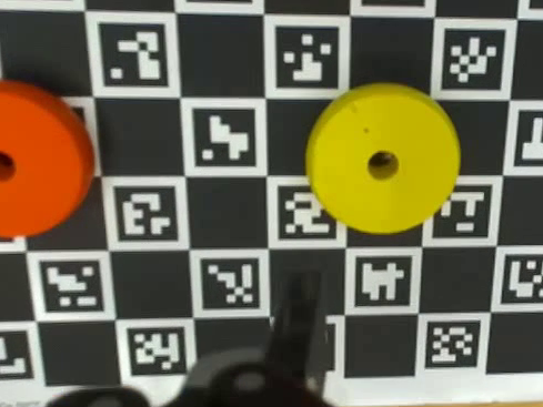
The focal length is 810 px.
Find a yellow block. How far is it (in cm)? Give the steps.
Pixel: (382, 149)
Edge pixels: (329, 212), (436, 104)
Apparent size = √((436 - 329)² + (212 - 104)²) = 152 px
Actual size ≈ 3.7 cm
Distance = focal length · actual size / apparent size = 810 · 3.7 / 152 = 19.7 cm
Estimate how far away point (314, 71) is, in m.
0.194
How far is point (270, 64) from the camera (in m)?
0.193
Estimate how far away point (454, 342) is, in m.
0.226
